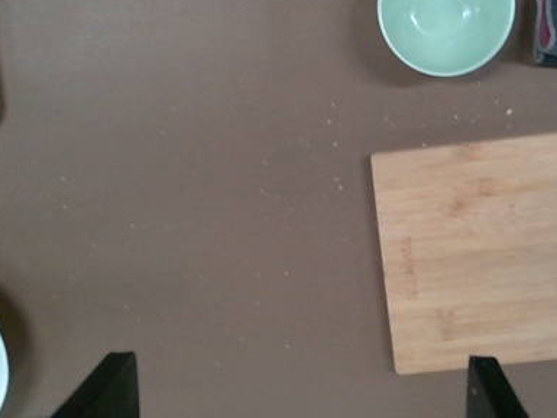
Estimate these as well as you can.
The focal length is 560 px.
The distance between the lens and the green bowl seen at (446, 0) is fifty-two centimetres.
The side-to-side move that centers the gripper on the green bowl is eleven centimetres right.
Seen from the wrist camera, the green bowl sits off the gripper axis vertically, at seventeen centimetres up.
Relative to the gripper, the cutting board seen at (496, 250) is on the right.
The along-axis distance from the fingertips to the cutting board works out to thirty-nine centimetres.
